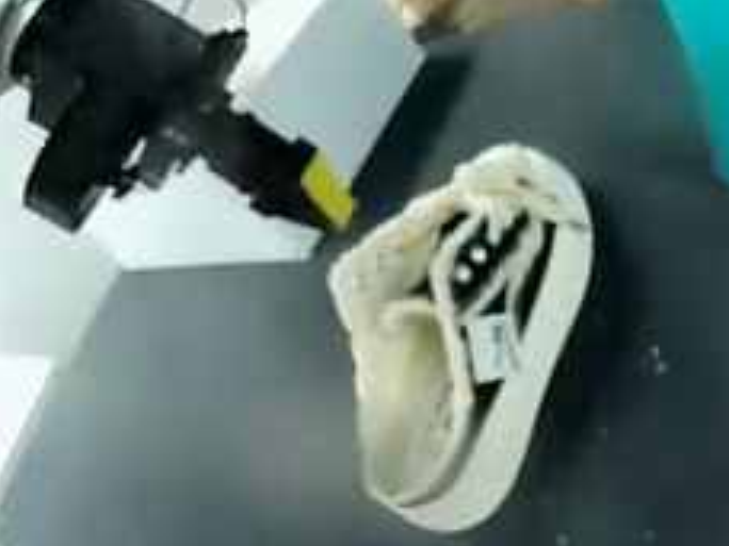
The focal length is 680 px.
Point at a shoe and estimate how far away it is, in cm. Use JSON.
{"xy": [462, 333], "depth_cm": 35.0}
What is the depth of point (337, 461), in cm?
44.8
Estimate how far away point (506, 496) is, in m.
0.362
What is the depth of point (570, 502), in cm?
33.8
